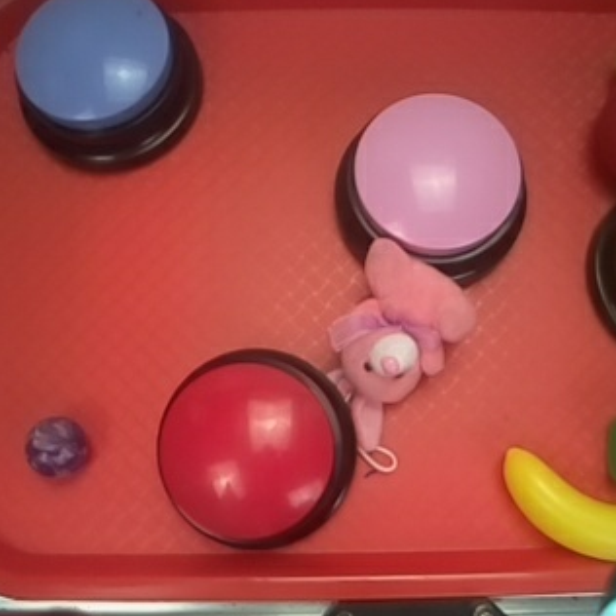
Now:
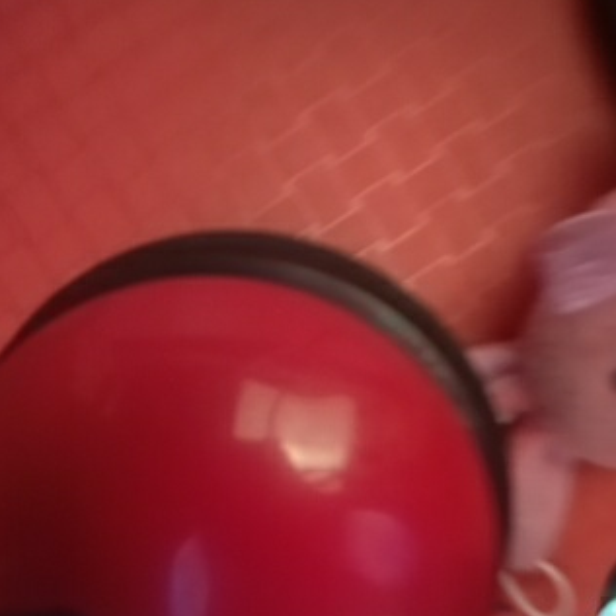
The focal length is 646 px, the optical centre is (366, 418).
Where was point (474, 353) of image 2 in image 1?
[329, 374]
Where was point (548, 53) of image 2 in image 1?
[336, 259]
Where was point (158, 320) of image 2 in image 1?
[217, 379]
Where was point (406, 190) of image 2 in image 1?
[295, 322]
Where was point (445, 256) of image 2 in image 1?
[315, 342]
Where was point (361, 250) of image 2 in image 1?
[284, 347]
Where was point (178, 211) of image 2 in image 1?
[215, 349]
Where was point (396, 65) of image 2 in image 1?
[282, 279]
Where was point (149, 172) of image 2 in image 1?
[203, 338]
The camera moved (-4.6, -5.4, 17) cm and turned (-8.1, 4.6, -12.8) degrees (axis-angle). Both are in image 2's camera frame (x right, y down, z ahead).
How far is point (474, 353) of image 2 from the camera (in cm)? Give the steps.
Match in image 1: (329, 374)
Lens distortion: small
With the camera's turn undone = (329, 374) rotated by (8.1, -4.6, 12.8) degrees = (297, 268)
Shift in x = 297 − 474 = -177 px
Pixels from centre = 297 − 366 = -69 px
Depth = (focal length × move right − pixels from centre × move ahead) ÷ shift = (646 × (-4.6) − (-69) × 17) ÷ (-177) = (-2971.6 − (-1173)) ÷ (-177) = -1798.6 ÷ (-177) = 10.2 cm
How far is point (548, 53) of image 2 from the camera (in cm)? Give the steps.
Match in image 1: (336, 259)
Lens distortion: too large to triangulate
Depth by eye ≈ 10.6 cm
